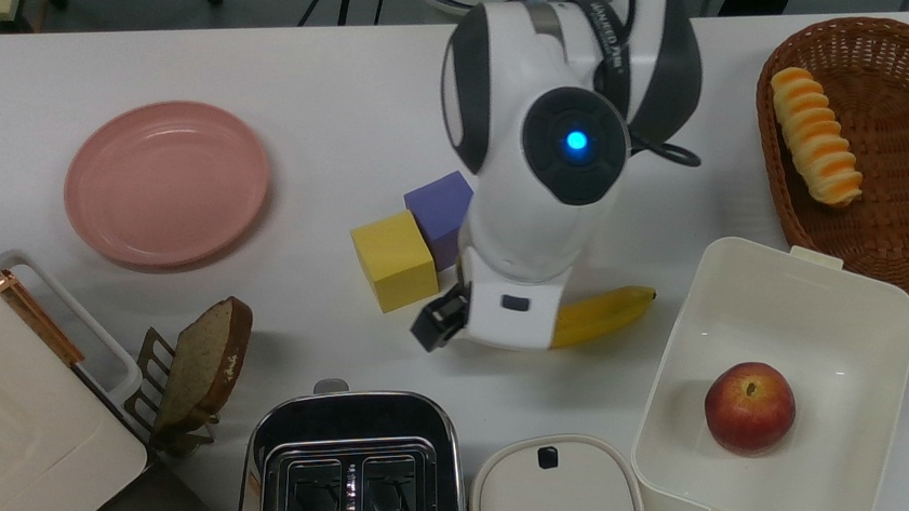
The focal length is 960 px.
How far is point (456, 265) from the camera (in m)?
0.781
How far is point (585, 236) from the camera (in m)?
0.639
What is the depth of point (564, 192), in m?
0.586
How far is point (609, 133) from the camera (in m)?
0.592
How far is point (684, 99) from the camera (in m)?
0.670
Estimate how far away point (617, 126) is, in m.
0.595
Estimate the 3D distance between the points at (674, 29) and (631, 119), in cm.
6.6
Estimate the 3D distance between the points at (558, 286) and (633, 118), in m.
0.132
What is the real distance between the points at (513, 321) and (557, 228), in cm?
11.2
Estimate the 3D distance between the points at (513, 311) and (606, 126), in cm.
16.7
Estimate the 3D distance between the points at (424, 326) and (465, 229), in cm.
13.3
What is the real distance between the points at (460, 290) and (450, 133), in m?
0.158
